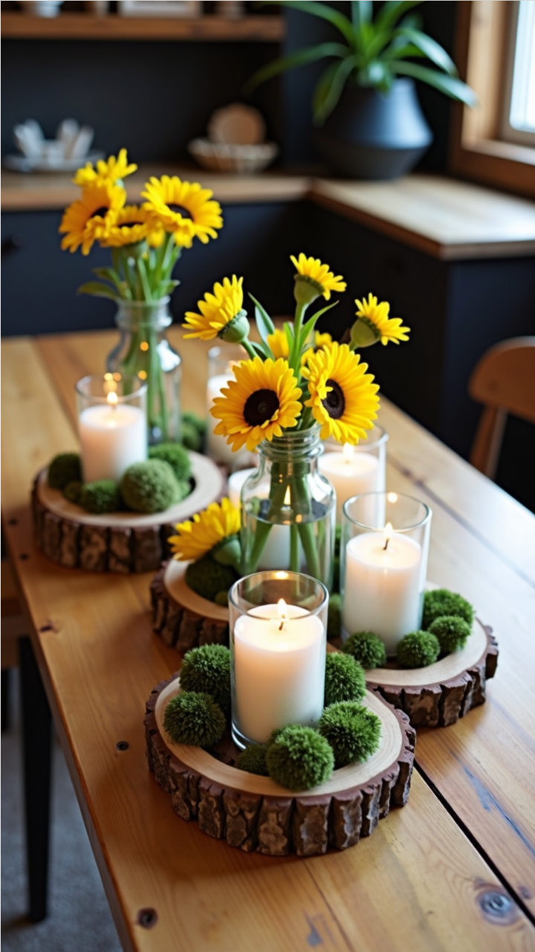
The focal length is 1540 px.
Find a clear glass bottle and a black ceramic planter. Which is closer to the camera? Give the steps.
Clear glass bottle: pixel (288, 509), depth: about 150.6 cm
Black ceramic planter: pixel (374, 132), depth: about 360.8 cm
Compare the depths: 150.6 < 360.8
Closer to the camera: clear glass bottle
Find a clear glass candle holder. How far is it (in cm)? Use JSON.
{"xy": [276, 653], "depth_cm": 131.7}
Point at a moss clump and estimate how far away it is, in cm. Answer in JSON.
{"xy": [207, 673], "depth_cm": 140.5}
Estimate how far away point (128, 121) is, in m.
4.13
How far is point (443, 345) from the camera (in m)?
3.09
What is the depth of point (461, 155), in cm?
374.6
